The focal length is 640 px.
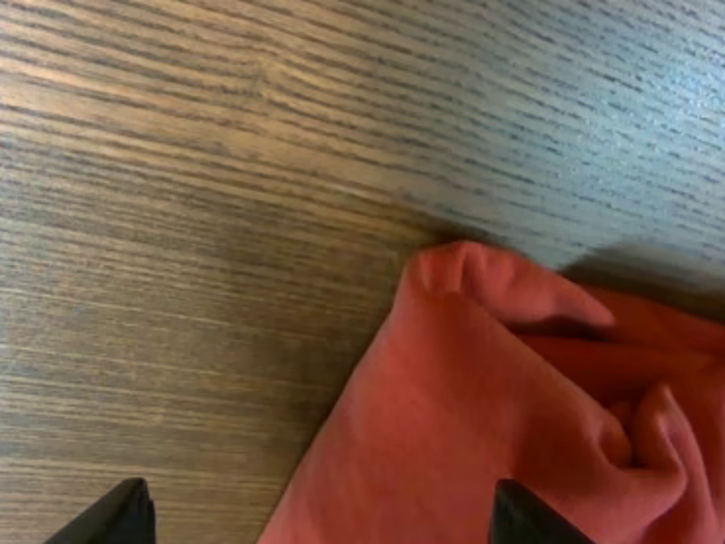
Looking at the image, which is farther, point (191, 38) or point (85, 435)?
point (85, 435)

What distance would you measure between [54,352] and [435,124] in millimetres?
100

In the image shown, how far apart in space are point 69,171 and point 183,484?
93 mm

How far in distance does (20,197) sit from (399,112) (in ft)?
0.26

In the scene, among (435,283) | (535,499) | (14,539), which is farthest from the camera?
(14,539)

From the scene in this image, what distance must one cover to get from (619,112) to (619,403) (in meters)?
0.07

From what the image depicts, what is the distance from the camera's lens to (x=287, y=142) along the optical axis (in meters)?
0.13

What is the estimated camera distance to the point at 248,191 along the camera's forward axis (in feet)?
0.44

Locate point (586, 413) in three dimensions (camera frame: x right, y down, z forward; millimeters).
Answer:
(42, 27, 123)

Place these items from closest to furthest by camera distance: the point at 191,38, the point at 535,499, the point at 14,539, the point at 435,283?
the point at 535,499 < the point at 191,38 < the point at 435,283 < the point at 14,539

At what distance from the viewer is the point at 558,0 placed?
0.434 feet

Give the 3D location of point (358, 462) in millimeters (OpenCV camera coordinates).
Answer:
(-1, 39, 131)

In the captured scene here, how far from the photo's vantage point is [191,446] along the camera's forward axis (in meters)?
0.17

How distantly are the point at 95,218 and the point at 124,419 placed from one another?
0.06m

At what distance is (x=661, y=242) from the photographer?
0.17 meters

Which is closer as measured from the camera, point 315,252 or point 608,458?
point 608,458

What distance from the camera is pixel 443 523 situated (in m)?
0.12

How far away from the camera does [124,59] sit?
0.12 meters

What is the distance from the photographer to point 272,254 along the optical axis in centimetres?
14.4

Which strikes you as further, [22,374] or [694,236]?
[694,236]

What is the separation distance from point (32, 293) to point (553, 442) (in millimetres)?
111

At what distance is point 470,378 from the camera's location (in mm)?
124

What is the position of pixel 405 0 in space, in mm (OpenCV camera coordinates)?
(8, -52, 124)
